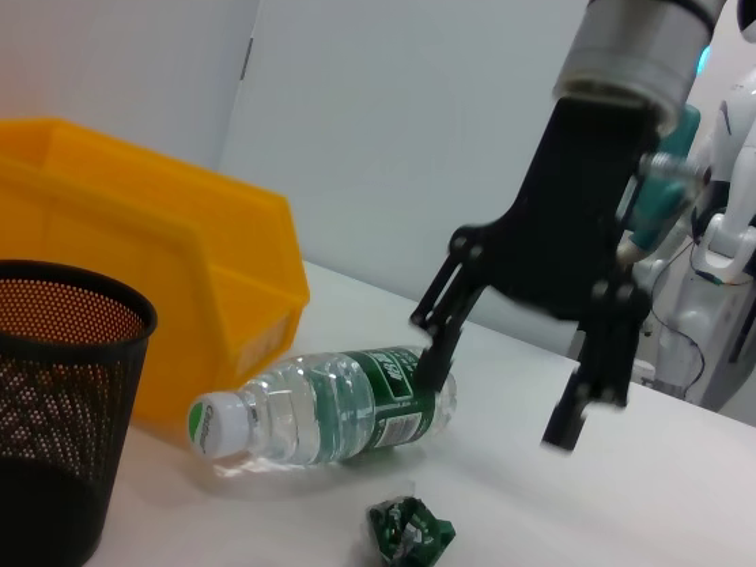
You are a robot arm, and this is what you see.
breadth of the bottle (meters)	0.057
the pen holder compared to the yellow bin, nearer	pen holder
